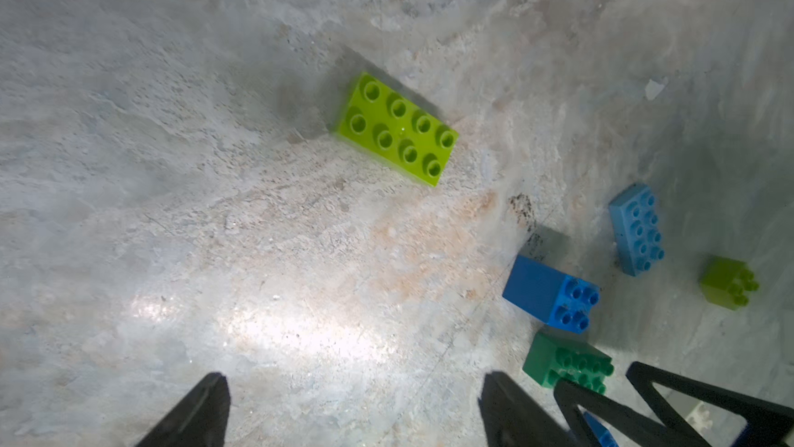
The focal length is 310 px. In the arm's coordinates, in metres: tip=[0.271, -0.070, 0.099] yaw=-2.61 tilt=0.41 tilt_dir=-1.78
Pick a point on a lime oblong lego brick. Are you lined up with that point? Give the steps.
Lime oblong lego brick: at (386, 124)
Where the gripper would land: (310, 273)
Offset right in the image ≈ 0.038 m
Offset up in the image ≈ 0.080 m
Image right, in the arm's axes = (cos(yaw), sin(yaw)) = (cos(-2.61), sin(-2.61)) = (-0.862, -0.507)
Image up, in the arm's axes = (-sin(yaw), cos(yaw)) = (0.507, -0.862)
Move = offset right × image right + offset up × image up = 0.038 × (-0.862, -0.507) + 0.080 × (0.507, -0.862) = (0.008, -0.088) m
New position = tip + move = (0.271, -0.070) + (0.008, -0.088) = (0.279, -0.158) m
Distance to move = √(0.008² + (-0.088)²) = 0.088 m
Lined up (within 0.02 m)? 0.088 ≥ 0.02, so no
